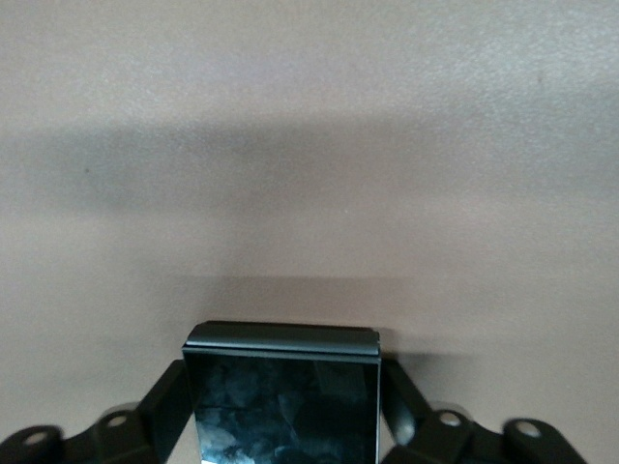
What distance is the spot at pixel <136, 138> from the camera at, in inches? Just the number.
5.1
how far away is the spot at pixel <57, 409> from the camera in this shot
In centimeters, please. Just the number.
17.2
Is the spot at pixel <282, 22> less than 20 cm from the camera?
yes
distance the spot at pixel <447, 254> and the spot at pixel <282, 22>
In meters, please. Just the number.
0.091
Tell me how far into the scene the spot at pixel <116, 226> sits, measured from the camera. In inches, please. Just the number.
5.5
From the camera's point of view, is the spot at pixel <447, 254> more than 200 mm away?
no
